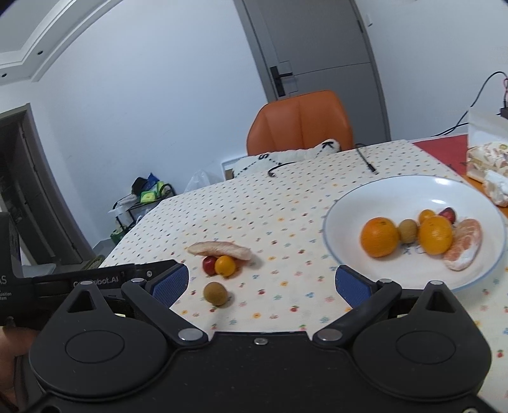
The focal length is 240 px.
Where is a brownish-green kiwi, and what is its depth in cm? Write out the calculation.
Position in the image: (215, 293)
Edges: (205, 286), (227, 301)
Apparent size = √((227 − 205)² + (301 − 286)²) = 27 px
Real size ≈ 2.8 cm
Depth = focal length × real size ÷ apparent size = 240 × 2.8 ÷ 27 = 24.9 cm
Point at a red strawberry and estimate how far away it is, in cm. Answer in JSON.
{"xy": [209, 265], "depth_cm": 28.9}
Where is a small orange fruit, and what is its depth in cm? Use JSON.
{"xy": [224, 265], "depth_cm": 27.4}
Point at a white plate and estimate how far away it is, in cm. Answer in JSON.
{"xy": [365, 197], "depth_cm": 29.1}
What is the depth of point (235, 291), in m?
0.26
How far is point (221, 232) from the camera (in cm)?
39.1
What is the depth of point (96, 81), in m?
1.57
